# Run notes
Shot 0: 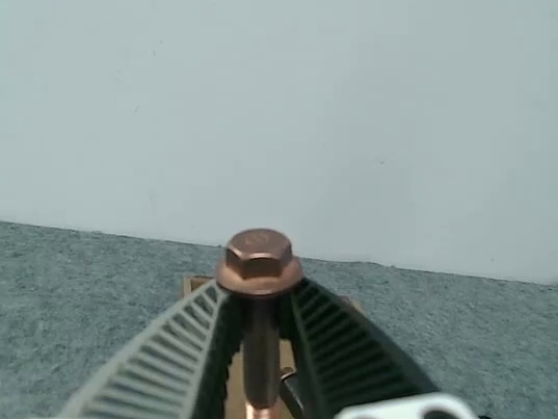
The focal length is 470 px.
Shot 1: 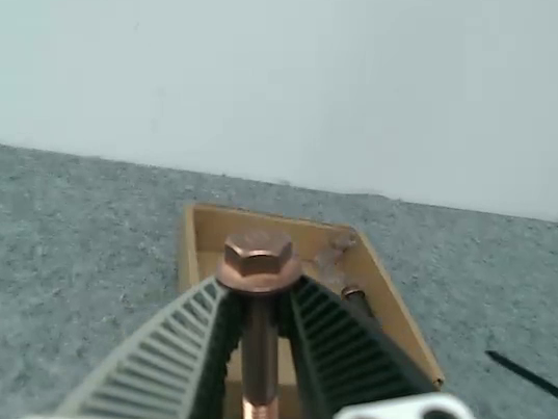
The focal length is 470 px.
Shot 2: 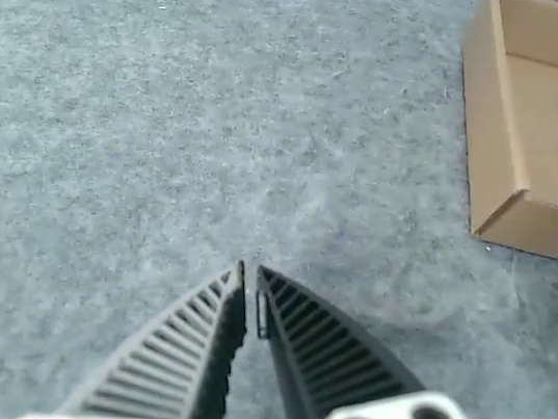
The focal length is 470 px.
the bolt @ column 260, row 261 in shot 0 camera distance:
11.2 centimetres.
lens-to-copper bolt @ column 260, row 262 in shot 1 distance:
11.2 centimetres.
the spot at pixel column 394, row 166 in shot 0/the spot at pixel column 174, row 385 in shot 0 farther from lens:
The spot at pixel column 394, row 166 in shot 0.
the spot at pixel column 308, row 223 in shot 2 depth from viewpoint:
21.1 centimetres.
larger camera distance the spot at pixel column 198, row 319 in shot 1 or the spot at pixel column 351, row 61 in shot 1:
The spot at pixel column 351, row 61 in shot 1.
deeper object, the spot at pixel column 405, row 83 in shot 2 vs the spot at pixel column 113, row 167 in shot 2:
The spot at pixel column 405, row 83 in shot 2.
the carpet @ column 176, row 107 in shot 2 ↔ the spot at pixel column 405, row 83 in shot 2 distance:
12.9 centimetres.
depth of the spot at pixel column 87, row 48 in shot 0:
39.7 centimetres.
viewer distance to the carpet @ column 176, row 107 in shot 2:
23.8 centimetres.
